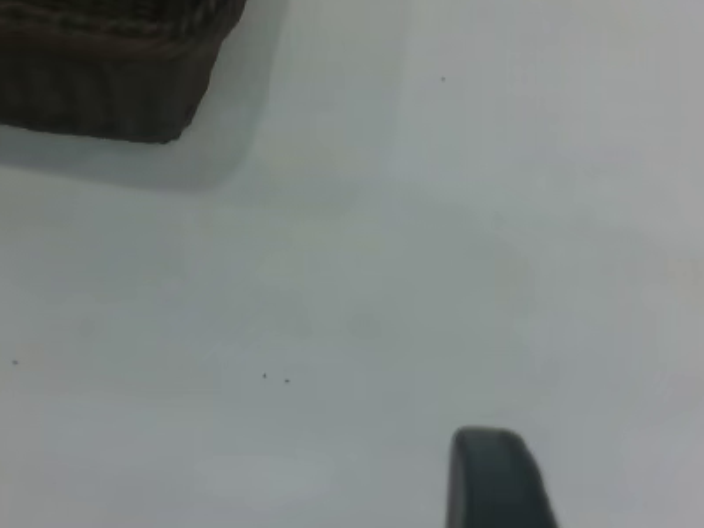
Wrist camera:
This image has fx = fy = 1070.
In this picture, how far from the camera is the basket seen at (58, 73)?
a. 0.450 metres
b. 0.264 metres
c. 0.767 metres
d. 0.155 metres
a
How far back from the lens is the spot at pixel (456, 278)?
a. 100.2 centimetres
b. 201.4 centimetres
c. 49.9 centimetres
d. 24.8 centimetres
c
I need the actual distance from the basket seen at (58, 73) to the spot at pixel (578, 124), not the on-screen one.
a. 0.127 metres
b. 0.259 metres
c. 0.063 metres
b
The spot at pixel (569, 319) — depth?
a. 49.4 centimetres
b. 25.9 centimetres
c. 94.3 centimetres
a
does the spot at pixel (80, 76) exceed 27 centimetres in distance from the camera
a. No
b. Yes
b
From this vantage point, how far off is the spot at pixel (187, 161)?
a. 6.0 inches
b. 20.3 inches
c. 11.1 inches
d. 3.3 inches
b
